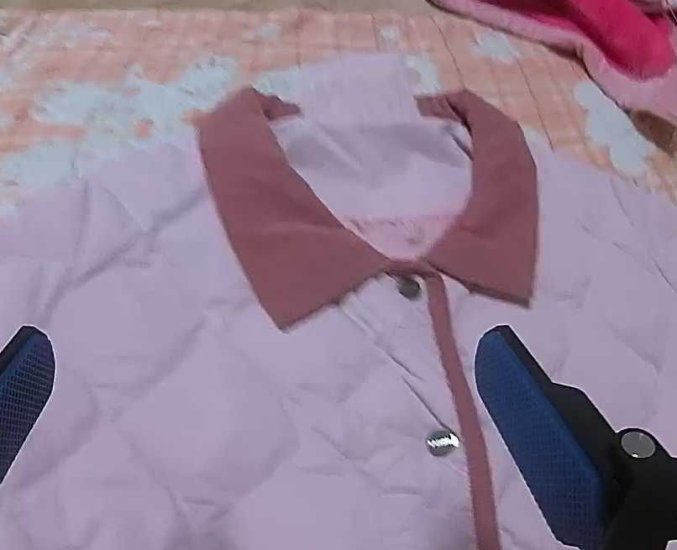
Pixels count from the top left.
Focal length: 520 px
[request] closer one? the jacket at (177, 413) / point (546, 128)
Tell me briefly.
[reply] The jacket at (177, 413) sits closer.
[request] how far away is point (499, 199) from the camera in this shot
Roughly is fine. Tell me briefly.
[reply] 33 cm.
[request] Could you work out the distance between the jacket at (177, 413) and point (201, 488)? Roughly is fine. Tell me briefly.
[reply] roughly 4 cm
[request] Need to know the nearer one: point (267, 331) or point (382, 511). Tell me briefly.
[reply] Looks like point (382, 511).
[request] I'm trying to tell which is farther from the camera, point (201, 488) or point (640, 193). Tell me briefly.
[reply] Point (640, 193) sits farther back.
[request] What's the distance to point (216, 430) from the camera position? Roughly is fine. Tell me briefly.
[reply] Approximately 24 cm.
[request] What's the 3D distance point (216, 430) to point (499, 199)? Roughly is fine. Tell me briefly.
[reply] They're about 23 cm apart.
